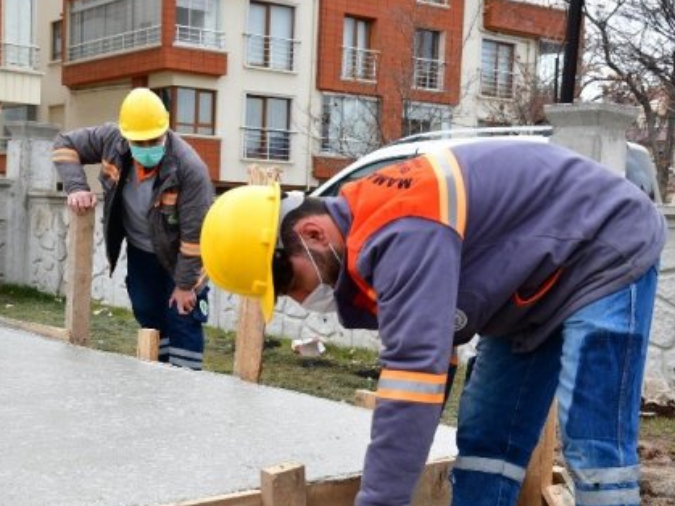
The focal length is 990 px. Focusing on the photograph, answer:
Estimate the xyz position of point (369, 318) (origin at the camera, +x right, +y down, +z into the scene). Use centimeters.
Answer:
(9, 18, 277)

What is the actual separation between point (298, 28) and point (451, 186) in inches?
1056

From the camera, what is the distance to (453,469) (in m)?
2.96

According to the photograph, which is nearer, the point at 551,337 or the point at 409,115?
the point at 551,337

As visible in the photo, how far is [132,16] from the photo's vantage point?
27.3 meters

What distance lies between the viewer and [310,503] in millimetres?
2952

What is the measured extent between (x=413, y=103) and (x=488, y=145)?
22048 millimetres

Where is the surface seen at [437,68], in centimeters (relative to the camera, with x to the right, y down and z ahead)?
(304, -563, 3079)

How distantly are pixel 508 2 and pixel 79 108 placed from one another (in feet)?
44.3

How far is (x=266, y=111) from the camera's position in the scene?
28333mm

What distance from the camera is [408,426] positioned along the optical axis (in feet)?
7.54

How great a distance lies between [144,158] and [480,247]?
10.3ft

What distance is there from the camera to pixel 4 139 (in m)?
31.8

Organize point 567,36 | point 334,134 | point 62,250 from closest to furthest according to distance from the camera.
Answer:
1. point 567,36
2. point 62,250
3. point 334,134

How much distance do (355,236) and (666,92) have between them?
583 inches

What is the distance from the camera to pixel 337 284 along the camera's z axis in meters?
2.58

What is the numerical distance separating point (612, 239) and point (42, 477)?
172 centimetres

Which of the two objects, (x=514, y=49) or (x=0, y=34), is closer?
(x=0, y=34)

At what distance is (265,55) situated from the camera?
92.2ft

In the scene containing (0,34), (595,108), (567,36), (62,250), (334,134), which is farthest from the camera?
(334,134)

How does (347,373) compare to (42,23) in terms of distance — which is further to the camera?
(42,23)

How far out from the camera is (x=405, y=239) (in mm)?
2315

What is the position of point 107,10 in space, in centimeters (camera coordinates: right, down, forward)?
(-656, -689, 2840)
